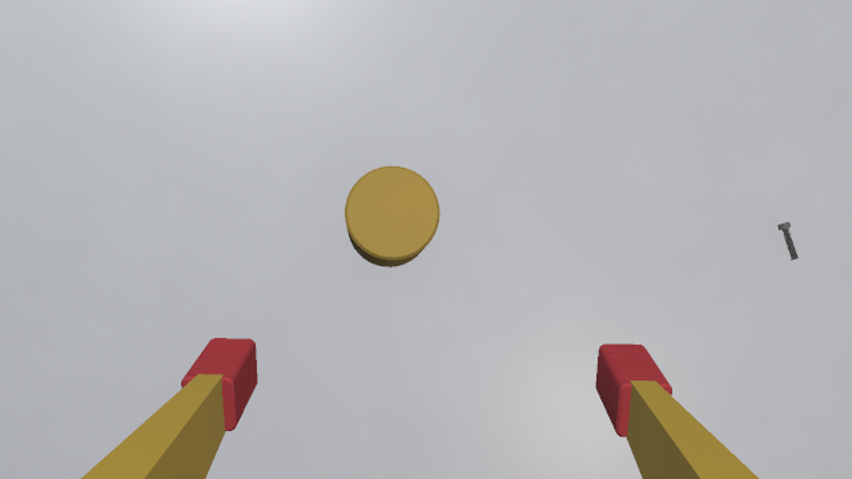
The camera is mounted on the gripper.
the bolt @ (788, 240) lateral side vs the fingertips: right
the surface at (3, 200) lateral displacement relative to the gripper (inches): 9 to the left
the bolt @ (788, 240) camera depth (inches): 16
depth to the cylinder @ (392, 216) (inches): 14
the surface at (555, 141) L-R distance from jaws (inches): 3 to the right
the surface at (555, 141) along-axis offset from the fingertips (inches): 10
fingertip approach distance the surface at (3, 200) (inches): 9
